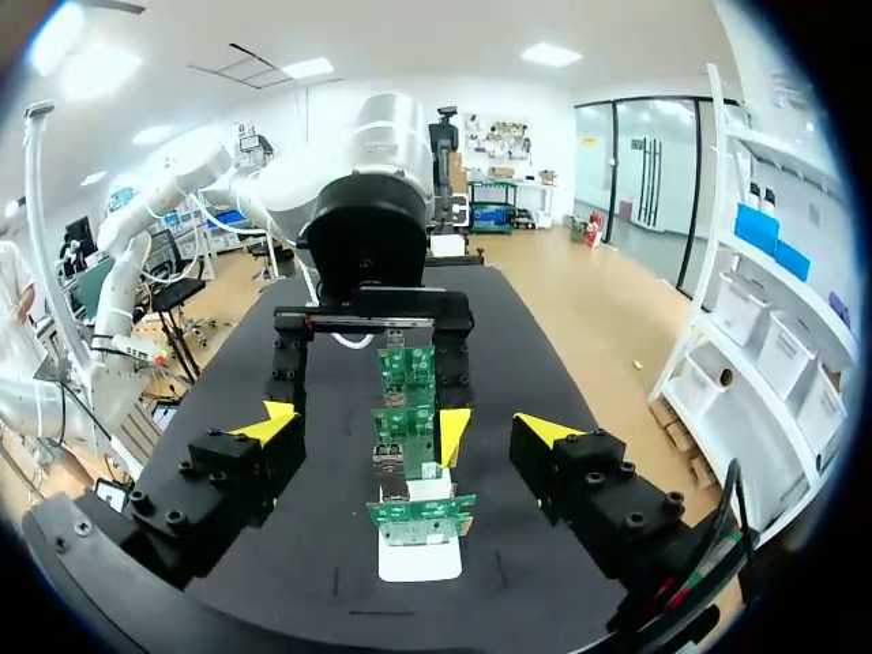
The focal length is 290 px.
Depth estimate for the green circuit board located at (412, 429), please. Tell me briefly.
8.7 inches.
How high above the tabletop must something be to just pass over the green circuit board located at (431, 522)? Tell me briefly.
Its top is 5.4 inches up.
